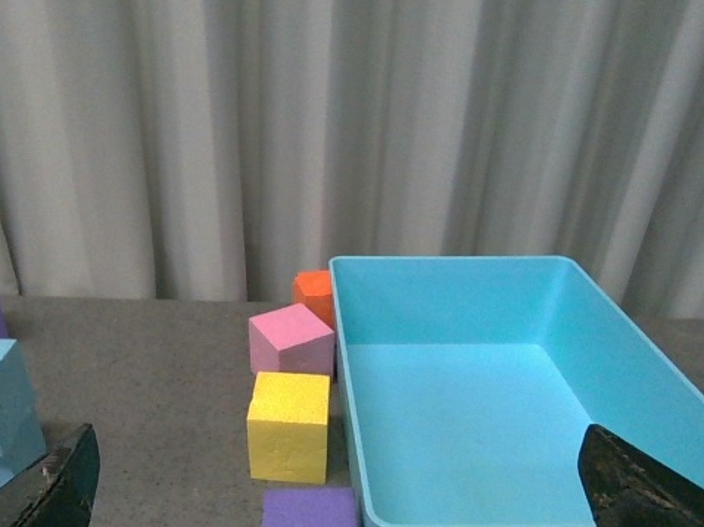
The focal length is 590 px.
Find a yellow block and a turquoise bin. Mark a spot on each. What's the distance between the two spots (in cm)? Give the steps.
Yellow block: pixel (286, 420), depth ≈ 42.9 cm
Turquoise bin: pixel (479, 367), depth ≈ 59.1 cm
Gap in the image plane ≈ 19.8 cm
Depth gap = 59.1 - 42.9 = 16.2 cm
Total distance = sqrt(gap in the image plane^2 + depth gap^2) = sqrt(19.8^2 + 16.2^2) = 25.6 cm
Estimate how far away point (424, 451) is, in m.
0.49
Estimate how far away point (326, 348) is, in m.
0.53
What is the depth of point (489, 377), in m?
0.58
